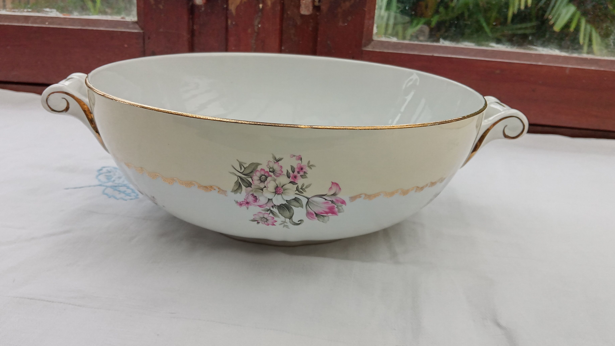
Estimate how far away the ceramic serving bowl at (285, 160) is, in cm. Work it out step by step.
Edges: (42, 96), (527, 131)
True size ≈ 31.5 cm
Apparent size = sqrt((527 - 42)^2 + (131 - 96)^2) = 486 px
Focal length ≈ 570 px
Depth = focal length * true size / apparent size = 570 * 31.5 / 486 = 36.9 cm
